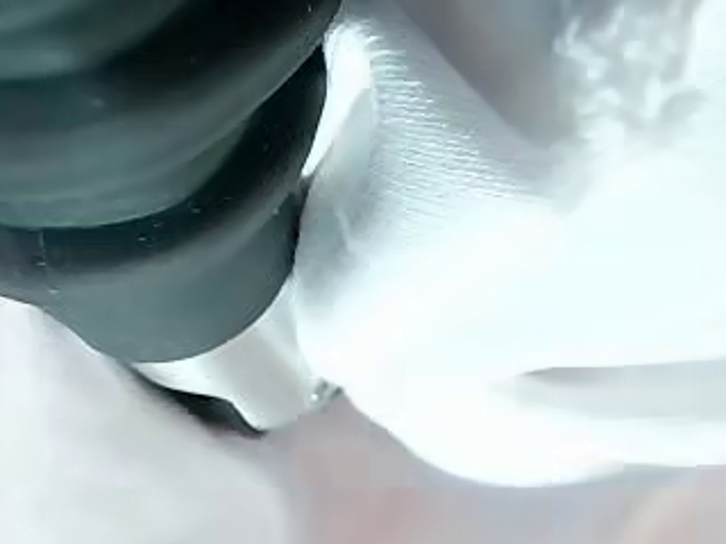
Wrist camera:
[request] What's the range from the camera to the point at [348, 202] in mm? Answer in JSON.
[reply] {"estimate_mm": 75}
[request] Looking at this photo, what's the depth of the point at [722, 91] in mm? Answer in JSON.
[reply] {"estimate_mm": 64}
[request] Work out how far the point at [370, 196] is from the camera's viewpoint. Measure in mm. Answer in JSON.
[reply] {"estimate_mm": 72}
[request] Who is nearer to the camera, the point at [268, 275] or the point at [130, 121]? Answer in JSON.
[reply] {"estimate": "point at [130, 121]"}
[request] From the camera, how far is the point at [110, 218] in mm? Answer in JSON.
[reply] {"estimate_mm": 63}
